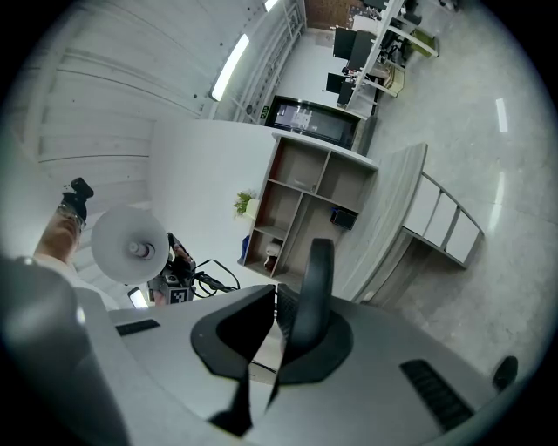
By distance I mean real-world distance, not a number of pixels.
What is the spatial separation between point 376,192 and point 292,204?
1.632 ft

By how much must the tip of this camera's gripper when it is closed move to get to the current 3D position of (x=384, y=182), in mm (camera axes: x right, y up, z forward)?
(483, 234, 386)

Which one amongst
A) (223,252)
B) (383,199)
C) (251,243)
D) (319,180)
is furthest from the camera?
(223,252)

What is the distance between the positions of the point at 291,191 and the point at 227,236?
60.6 centimetres

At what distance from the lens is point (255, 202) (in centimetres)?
81.1

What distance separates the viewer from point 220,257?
3.512ft

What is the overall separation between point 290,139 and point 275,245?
0.659 meters

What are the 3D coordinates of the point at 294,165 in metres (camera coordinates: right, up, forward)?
(0.095, 0.358, 0.795)

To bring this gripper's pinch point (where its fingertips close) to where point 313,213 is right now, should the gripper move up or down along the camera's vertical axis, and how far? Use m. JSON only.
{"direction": "up", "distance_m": 0.107}

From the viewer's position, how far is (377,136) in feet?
6.959

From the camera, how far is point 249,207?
0.810 metres

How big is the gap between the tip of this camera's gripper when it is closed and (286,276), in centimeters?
89.8

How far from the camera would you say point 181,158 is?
3.131 feet

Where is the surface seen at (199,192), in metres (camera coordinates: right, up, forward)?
(-0.665, 0.250, 0.981)

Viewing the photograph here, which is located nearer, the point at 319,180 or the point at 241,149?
the point at 319,180

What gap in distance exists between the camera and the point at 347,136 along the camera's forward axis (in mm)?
2821

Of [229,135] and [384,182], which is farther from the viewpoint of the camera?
[229,135]

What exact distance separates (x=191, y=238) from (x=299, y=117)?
146.65 inches

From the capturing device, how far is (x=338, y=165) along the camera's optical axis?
74.0cm

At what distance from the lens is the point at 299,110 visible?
285.7 cm

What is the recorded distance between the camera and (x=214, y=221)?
100.6 cm

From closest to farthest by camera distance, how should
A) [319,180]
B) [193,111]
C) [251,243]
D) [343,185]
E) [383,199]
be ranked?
1. [383,199]
2. [319,180]
3. [343,185]
4. [251,243]
5. [193,111]

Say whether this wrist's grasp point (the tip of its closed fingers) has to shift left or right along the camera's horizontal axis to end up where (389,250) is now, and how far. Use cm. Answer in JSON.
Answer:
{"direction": "right", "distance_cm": 38.2}

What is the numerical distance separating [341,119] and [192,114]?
3.340 m

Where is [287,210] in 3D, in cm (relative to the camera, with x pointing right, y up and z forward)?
(5.4, 8.0, 88.2)

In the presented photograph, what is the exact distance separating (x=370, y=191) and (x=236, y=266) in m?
1.096

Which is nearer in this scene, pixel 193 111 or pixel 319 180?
pixel 319 180
